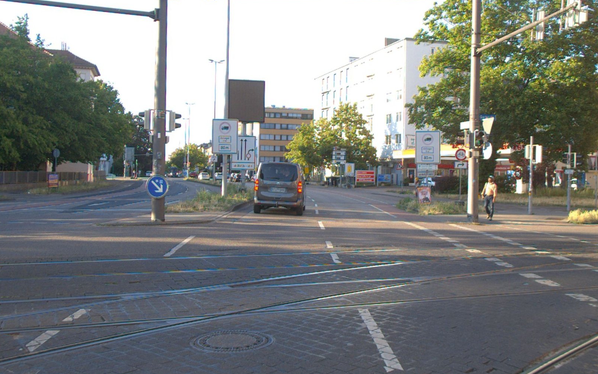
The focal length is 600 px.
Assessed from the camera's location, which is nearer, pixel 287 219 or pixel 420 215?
pixel 287 219

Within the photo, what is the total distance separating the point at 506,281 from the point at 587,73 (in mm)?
31265

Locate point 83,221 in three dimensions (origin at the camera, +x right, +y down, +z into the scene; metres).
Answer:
(-6.87, 1.05, 19.04)

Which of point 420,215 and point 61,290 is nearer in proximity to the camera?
point 61,290

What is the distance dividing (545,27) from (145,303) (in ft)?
50.4

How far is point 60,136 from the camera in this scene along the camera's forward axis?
1782 inches

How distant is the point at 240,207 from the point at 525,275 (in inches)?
654

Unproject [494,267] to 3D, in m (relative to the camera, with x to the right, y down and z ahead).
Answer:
(3.50, 1.36, 10.87)

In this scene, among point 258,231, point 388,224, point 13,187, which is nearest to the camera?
point 258,231

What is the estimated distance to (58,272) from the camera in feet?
30.6

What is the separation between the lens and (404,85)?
78.5 meters

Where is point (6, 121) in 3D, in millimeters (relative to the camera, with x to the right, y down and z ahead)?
(-20929, -4454, 42443)

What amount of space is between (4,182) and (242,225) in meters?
29.7

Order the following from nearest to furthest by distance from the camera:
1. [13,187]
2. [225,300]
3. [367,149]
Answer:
[225,300] < [13,187] < [367,149]

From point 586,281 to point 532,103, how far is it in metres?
29.9

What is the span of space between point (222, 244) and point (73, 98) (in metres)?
34.4

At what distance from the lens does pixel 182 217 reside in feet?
67.2

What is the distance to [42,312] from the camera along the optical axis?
264 inches

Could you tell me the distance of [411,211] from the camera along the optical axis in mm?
29342

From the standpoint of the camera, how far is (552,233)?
18524 mm

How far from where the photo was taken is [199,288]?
8.32m

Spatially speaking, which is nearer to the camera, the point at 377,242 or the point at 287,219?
the point at 377,242

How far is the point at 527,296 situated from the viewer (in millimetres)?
8093
